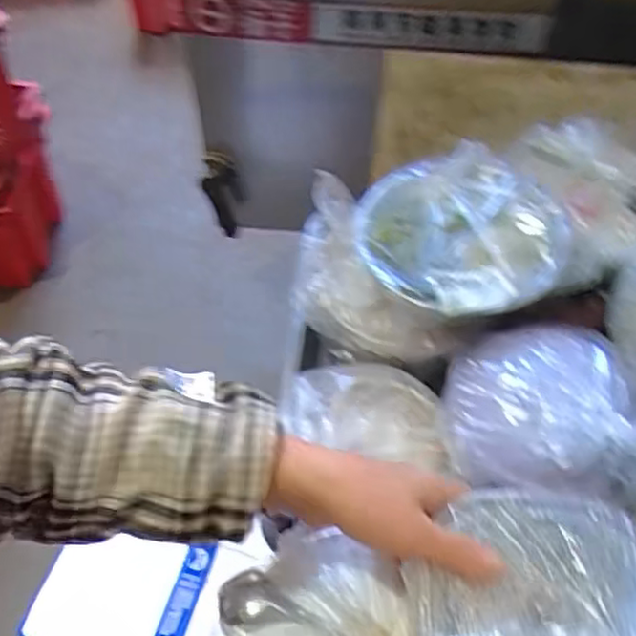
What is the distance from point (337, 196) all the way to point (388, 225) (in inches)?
2.89

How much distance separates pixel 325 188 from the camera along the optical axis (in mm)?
602

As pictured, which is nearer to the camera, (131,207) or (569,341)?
(569,341)

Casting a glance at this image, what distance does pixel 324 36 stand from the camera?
1.121 m

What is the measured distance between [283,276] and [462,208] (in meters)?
1.217

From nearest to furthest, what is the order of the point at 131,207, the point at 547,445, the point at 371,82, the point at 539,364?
the point at 547,445, the point at 539,364, the point at 371,82, the point at 131,207

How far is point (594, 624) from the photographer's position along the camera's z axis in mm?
361

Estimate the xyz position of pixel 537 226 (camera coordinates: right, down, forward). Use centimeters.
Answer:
(17.3, -7.2, 52.3)

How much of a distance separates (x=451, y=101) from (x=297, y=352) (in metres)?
0.523

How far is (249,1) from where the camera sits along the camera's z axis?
110.4 cm

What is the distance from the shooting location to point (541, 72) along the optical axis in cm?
95.2

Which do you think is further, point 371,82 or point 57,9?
point 57,9

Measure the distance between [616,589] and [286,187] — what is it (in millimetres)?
1142

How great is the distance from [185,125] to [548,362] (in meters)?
1.770

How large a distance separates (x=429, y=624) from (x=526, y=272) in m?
0.268

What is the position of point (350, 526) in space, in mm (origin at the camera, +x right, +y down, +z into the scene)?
(19, 118, 377)

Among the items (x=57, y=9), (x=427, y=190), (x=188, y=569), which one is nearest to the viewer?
(x=427, y=190)

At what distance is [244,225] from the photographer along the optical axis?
1.511 meters

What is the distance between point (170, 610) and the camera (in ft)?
3.380

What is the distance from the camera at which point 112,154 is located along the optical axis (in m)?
2.049

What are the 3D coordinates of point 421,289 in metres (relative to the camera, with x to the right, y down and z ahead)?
(0.079, -0.022, 0.507)

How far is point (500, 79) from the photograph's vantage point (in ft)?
3.125

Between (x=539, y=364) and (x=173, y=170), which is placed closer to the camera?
(x=539, y=364)
